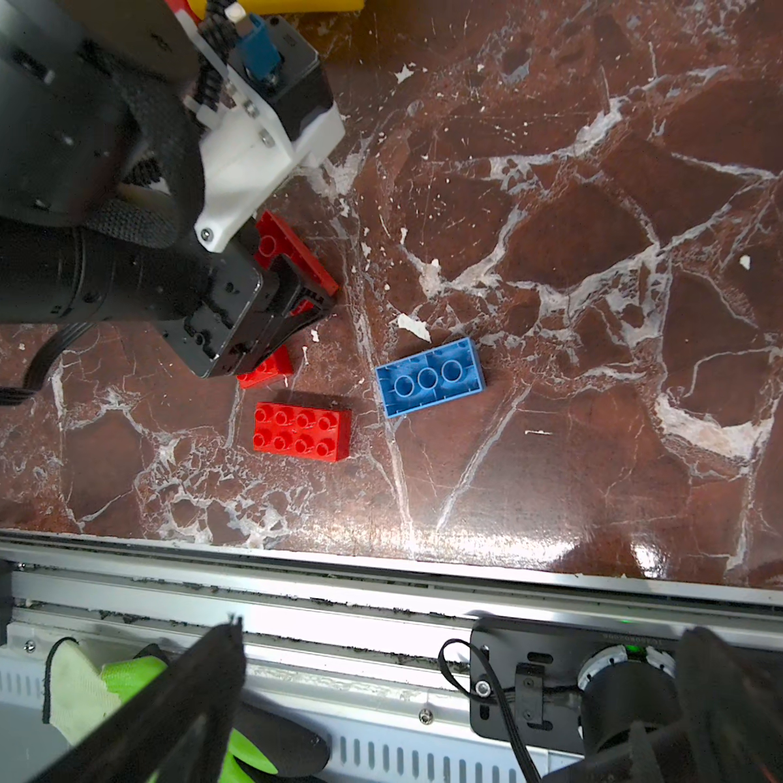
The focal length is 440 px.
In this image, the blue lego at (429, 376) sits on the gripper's left.
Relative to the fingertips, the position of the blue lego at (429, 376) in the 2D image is higher.
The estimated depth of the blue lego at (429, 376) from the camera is 28 cm.
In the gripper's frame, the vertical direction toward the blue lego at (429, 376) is down.
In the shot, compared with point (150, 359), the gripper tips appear lower.
